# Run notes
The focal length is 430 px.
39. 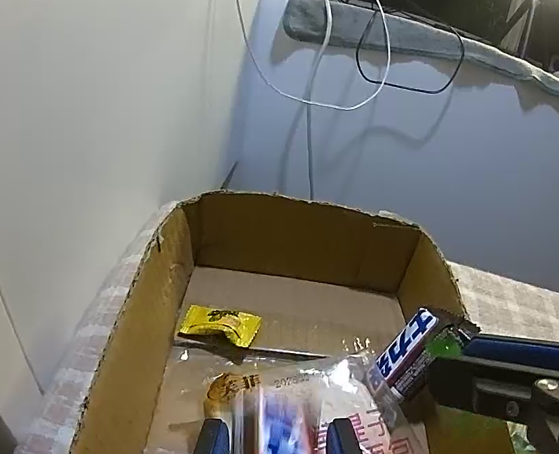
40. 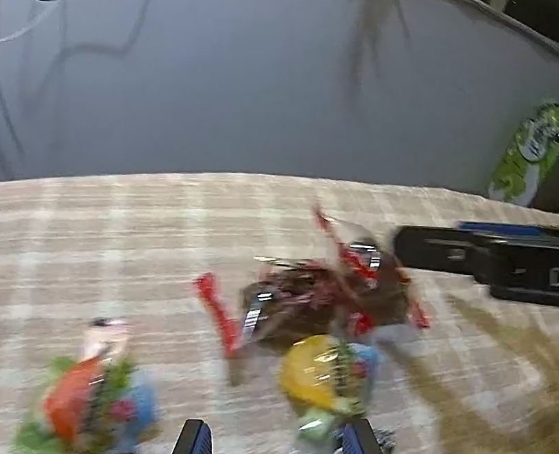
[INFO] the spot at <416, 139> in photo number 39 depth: 0.730 metres
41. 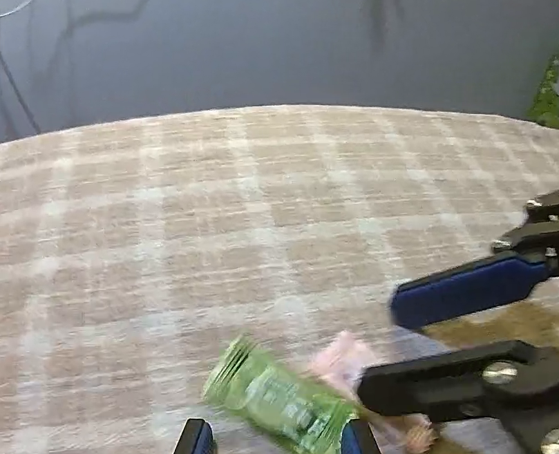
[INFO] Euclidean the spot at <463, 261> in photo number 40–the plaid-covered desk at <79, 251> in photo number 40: 0.197 metres
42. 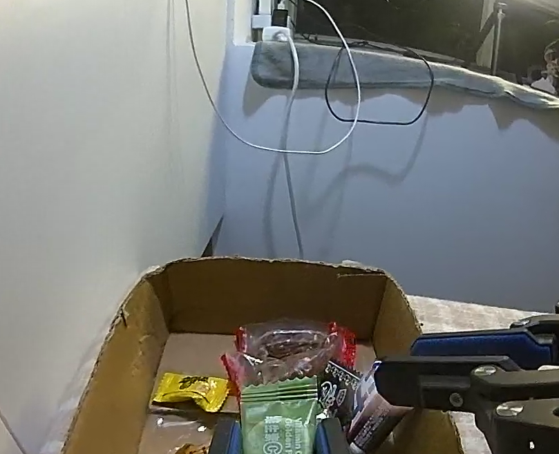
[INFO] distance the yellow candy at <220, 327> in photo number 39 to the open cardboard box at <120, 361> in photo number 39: 0.079 metres
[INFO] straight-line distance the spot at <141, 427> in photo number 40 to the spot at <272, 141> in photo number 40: 0.668 metres
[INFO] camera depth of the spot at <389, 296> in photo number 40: 0.217 metres
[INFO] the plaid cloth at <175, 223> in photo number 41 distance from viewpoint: 0.184 metres
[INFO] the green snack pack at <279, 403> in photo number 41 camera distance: 0.122 metres
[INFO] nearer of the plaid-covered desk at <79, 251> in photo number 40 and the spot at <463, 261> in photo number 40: the spot at <463, 261> in photo number 40
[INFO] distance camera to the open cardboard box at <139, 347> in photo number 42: 0.248 metres
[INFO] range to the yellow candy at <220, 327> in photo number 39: 0.238 metres
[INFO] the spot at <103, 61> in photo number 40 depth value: 0.596 metres
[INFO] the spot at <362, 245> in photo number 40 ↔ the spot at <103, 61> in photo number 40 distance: 0.568 metres
